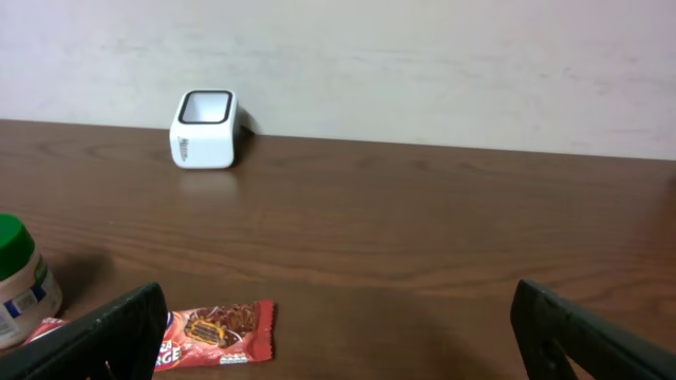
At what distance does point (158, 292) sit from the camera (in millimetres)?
90

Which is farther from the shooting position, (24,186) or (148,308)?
(24,186)

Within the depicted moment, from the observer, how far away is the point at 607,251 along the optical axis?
36.4 centimetres

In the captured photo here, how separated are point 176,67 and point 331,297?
47.6 cm

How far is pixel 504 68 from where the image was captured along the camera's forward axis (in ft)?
1.697

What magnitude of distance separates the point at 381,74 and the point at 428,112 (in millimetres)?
100

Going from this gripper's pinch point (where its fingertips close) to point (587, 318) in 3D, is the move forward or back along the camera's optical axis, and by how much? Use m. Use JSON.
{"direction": "back", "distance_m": 0.025}

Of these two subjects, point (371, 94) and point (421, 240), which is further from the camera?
point (371, 94)

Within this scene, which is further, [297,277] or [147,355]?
[297,277]

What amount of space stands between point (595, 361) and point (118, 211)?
466 mm

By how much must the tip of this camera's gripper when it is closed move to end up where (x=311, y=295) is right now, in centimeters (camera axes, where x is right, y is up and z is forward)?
(-2.1, -6.1, 21.4)

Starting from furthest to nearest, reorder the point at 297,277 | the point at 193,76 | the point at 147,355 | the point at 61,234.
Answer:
the point at 193,76
the point at 61,234
the point at 297,277
the point at 147,355

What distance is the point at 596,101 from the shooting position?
529mm

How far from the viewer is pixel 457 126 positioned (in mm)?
571

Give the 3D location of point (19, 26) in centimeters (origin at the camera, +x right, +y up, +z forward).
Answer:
(-51.9, 26.7, 56.1)

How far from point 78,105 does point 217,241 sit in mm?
478

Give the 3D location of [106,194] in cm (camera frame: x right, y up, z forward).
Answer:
(-29.7, -0.8, 44.1)

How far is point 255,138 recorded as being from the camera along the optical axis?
0.604 metres

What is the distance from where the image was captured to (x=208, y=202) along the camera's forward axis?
1.414 feet

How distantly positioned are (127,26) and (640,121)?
83.1cm

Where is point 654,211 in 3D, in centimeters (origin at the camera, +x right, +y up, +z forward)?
(40.8, -2.9, 43.4)

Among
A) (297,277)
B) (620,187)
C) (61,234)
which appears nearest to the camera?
(297,277)

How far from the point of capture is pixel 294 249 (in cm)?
36.0

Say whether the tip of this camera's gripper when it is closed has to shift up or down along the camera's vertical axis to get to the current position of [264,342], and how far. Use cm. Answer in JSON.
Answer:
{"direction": "down", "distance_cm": 8.3}

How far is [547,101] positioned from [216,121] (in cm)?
50.9

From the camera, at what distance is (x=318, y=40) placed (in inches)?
20.66

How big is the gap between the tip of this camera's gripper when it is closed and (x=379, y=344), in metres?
0.197
